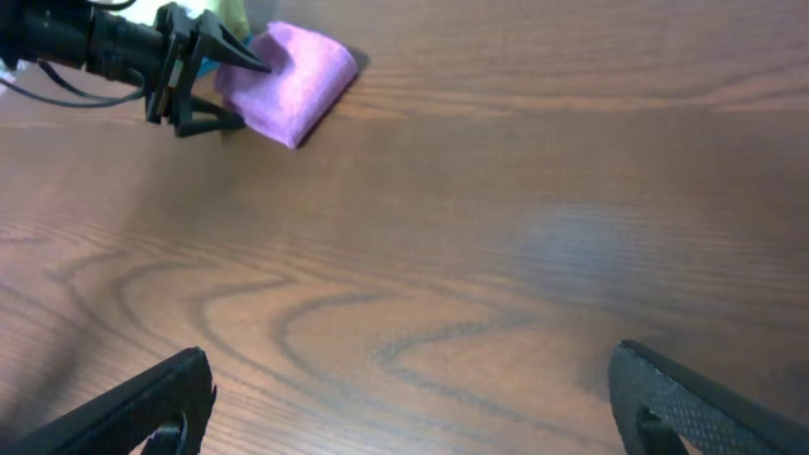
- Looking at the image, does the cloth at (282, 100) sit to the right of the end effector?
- no
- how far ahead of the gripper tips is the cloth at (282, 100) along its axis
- around 0.365 m
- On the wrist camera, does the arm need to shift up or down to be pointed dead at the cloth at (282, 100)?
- up
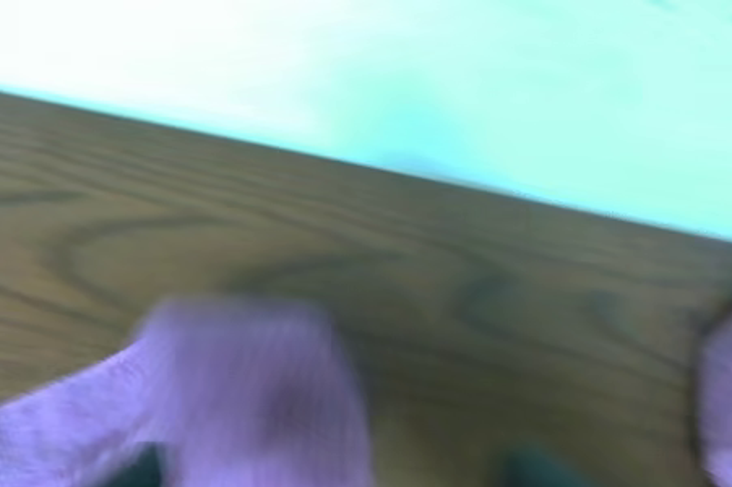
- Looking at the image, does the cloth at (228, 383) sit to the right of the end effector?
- no
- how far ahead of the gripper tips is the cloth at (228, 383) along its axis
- around 0.157 m
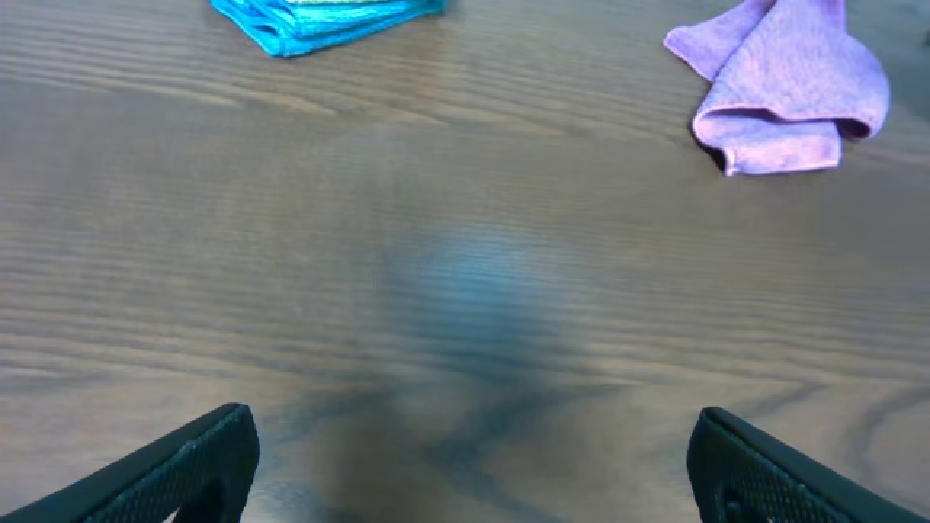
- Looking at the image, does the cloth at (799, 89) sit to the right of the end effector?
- yes
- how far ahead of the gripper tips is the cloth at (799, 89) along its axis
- around 0.325 m
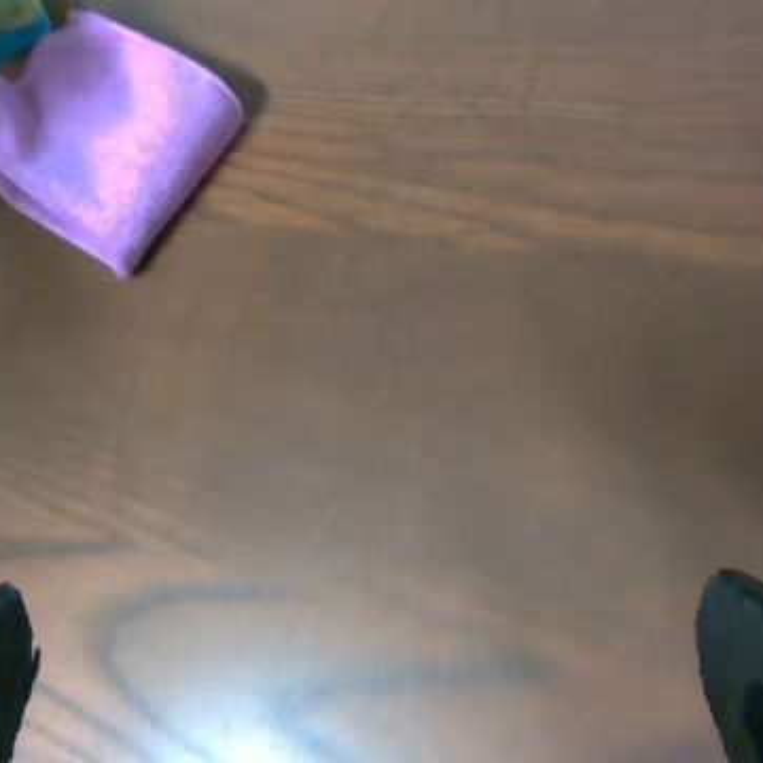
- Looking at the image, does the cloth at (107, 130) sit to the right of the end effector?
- no
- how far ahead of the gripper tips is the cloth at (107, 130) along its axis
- around 0.336 m
